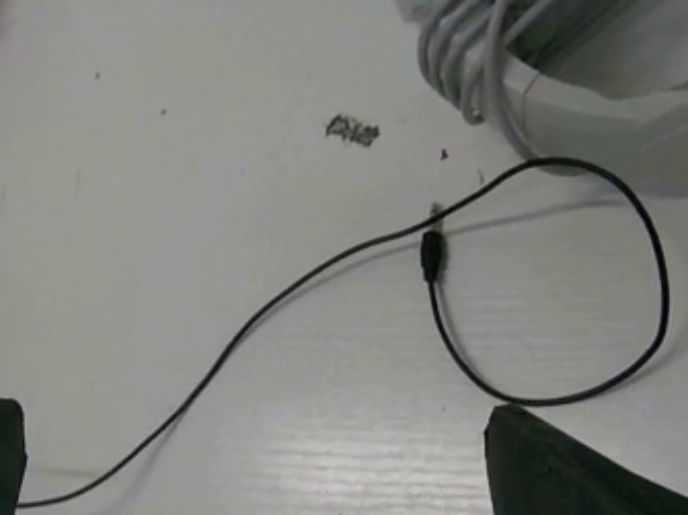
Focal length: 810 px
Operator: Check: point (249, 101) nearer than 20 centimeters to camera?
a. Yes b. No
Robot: b
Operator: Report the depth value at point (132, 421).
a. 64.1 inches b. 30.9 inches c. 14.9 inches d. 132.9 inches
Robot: c
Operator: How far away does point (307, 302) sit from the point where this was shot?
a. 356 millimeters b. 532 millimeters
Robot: a
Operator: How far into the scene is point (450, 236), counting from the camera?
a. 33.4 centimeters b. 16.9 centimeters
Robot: a
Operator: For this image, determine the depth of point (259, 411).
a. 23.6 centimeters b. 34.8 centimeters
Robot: b
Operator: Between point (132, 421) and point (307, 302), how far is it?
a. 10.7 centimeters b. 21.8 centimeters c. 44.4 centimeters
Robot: a
